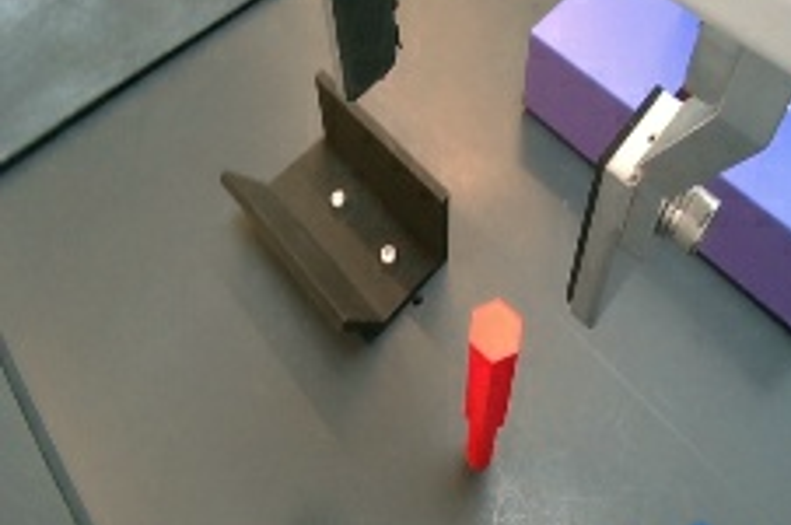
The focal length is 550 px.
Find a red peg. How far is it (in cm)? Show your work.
Position in the image: (495, 330)
Endpoints: (467, 383), (509, 386)
Size in the image = sqrt((509 - 467)^2 + (386 - 383)^2) = 42 px
Real size ≈ 1.8 cm
Distance = focal length * real size / size in the image = 550 * 1.8 / 42 = 23.6 cm
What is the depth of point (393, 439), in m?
0.310
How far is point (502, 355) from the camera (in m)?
0.220
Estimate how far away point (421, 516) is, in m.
0.291
